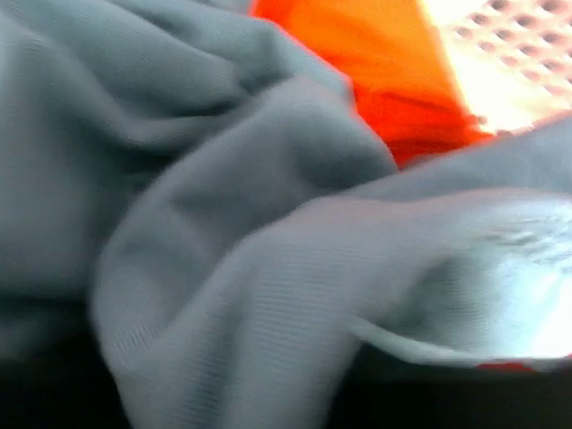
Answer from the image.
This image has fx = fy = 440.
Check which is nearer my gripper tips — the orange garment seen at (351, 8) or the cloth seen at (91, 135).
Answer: The cloth
